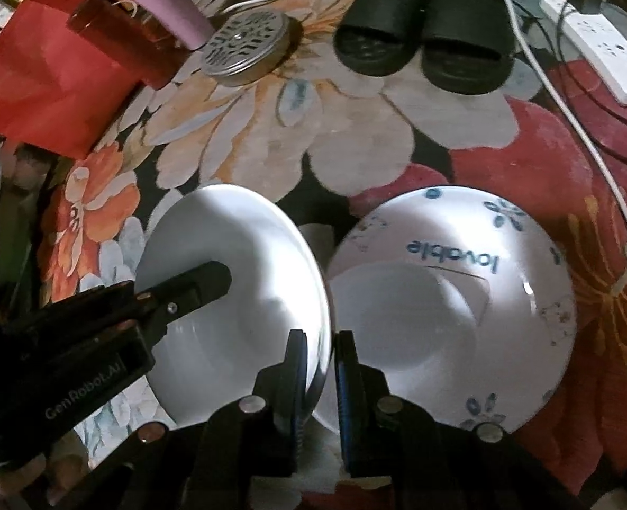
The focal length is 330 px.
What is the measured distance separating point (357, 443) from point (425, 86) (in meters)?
0.339

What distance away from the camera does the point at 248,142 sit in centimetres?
36.3

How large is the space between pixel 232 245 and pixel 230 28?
0.416m

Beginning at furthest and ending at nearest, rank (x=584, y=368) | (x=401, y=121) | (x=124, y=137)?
1. (x=124, y=137)
2. (x=401, y=121)
3. (x=584, y=368)

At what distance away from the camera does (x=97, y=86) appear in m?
0.420

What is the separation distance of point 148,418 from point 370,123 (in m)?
0.439

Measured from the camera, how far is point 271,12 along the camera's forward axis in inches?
14.24

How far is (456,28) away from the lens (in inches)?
9.89

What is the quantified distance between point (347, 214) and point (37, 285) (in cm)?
68.0

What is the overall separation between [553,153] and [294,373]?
1.007ft

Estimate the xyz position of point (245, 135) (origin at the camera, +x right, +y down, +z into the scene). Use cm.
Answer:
(-8.1, -14.4, 36.8)

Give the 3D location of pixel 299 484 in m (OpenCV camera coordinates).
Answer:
(-0.014, 0.221, 0.257)

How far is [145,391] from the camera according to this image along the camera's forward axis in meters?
0.349

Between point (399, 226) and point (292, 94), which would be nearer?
point (399, 226)

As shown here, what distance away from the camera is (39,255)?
536 mm

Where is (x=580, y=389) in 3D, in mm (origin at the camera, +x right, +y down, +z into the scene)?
(229, 113, 189)

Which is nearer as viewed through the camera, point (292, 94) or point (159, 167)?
point (292, 94)

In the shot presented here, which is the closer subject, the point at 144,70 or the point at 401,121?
the point at 401,121

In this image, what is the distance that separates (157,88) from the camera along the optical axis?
0.469 metres

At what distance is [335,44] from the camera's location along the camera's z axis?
1.065ft

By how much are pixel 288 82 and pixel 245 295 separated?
0.308 m

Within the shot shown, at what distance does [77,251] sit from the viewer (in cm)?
46.8

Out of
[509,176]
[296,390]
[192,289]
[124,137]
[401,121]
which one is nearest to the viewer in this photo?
[296,390]
